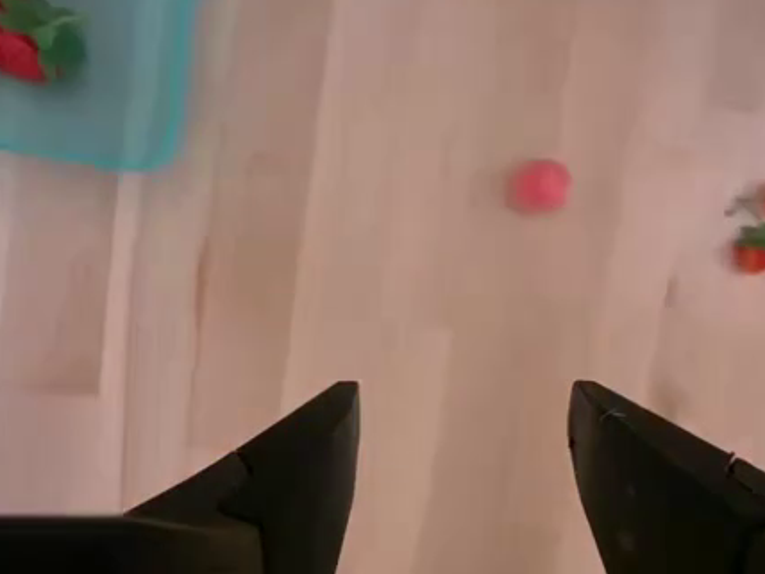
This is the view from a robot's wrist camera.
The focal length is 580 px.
what's the forward distance to the tupperware @ (106, 113) from the fingertips along the gripper's pointing direction
Answer in a sentence.
The approach depth from the fingertips to the tupperware @ (106, 113) is about 20 centimeters.

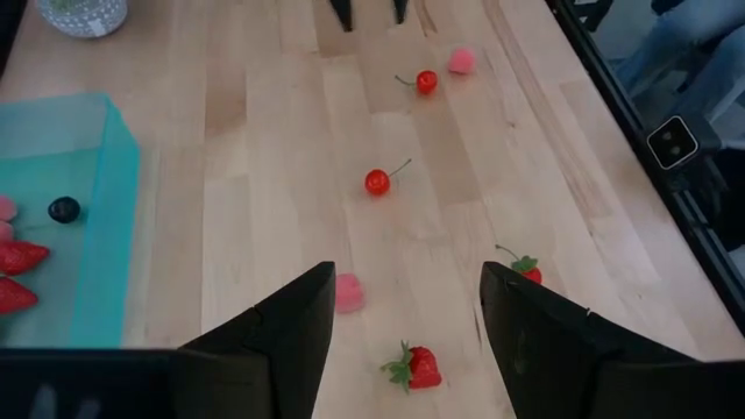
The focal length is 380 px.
what's the forward distance to the strawberry from the fingertips along the gripper's pointing direction
Answer in a sentence.
The approach depth from the fingertips to the strawberry is about 14 centimeters.

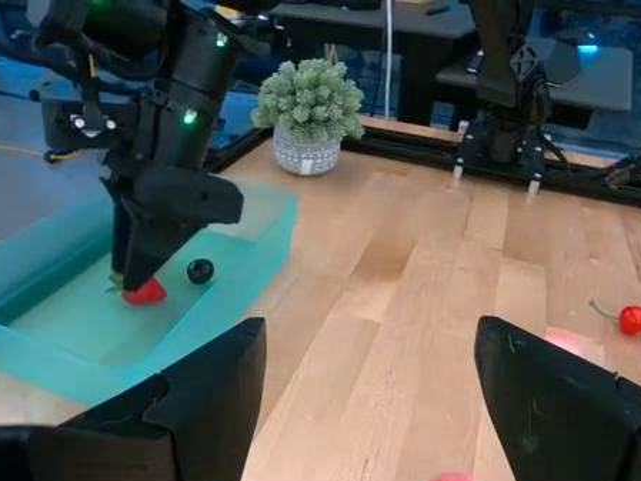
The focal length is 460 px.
what's the forward distance to the tupperware @ (29, 321) from the fingertips along the gripper's pointing direction
Answer in a sentence.
The approach depth from the fingertips to the tupperware @ (29, 321) is about 25 centimeters.

